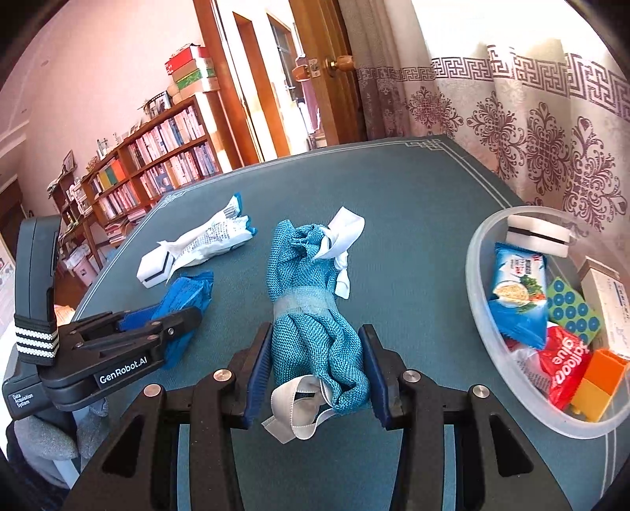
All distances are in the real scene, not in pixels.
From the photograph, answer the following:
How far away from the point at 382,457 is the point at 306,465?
0.046 metres

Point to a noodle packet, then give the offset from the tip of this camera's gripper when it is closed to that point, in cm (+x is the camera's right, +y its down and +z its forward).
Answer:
[518,291], offset (13.4, -2.0, -1.0)

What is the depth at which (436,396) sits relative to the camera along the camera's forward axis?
2.46 inches

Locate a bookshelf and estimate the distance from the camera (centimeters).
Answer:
(165, 157), 122.7 centimeters

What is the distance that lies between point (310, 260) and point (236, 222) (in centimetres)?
18.8

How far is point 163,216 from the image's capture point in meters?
0.474

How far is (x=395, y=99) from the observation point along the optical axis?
69.4cm

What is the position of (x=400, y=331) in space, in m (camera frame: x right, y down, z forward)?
(0.062, 0.048, 0.165)

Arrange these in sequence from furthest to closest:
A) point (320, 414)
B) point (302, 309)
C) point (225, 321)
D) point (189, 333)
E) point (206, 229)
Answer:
point (206, 229) → point (225, 321) → point (189, 333) → point (302, 309) → point (320, 414)

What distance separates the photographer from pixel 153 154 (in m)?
1.241

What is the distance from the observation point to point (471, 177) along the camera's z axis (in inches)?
11.66

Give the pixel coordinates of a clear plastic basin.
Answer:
[478, 252]

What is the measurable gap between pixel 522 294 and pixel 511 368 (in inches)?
2.15

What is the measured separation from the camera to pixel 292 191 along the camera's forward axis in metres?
0.373

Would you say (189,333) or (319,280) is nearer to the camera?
(319,280)

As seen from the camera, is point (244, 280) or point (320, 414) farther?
point (244, 280)

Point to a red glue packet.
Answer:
(567,358)

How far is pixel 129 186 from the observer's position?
1396 mm

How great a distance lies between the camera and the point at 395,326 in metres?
0.168

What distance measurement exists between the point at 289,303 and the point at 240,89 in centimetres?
152.9

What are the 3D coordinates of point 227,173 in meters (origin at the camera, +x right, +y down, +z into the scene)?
(-0.223, -0.233, 0.549)
